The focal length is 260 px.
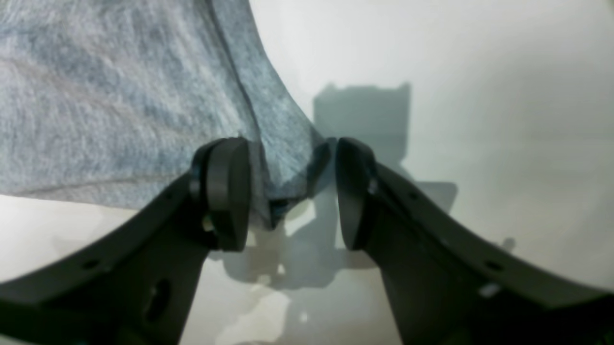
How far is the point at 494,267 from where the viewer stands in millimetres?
52

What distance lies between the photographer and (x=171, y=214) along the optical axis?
0.07m

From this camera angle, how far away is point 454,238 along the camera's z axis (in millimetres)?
59

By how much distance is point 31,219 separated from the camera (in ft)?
0.44

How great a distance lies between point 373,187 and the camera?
0.262 feet

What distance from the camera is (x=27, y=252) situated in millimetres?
142

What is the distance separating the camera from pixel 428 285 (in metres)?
0.06
